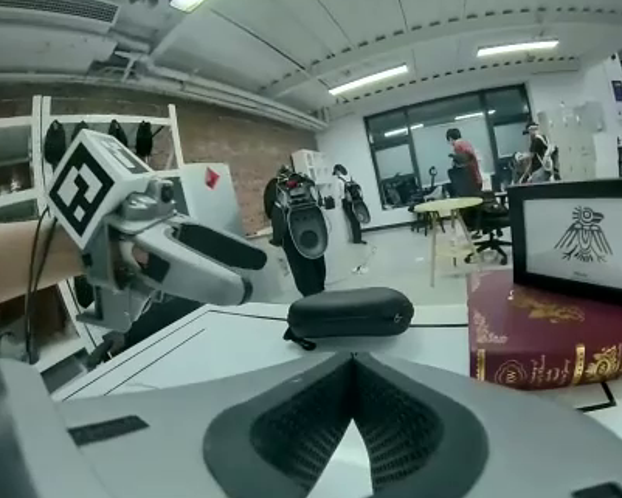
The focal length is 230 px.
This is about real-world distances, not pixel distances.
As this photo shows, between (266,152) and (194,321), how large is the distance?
11.912 ft

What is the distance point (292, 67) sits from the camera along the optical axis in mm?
2864

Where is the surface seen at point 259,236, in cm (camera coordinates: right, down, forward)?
(-59.2, -14.0, 273.5)

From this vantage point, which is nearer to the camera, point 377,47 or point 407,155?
point 377,47

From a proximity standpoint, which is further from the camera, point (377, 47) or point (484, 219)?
point (377, 47)

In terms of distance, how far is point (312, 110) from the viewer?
4.495m

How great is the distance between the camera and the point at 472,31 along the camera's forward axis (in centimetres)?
174.2

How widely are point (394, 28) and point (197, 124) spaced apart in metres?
2.714

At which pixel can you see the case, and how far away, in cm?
(345, 312), 26.8 cm

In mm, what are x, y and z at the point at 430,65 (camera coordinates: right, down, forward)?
(1900, -3149, 2987)

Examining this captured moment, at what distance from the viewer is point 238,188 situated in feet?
10.318

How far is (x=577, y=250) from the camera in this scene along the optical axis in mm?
126

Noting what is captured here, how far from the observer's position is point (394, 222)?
178.93 inches

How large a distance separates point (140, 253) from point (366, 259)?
3182mm

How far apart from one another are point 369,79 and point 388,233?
8.909 feet

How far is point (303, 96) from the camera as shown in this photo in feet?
12.423

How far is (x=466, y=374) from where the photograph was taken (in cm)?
17.2

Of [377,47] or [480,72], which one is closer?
[377,47]
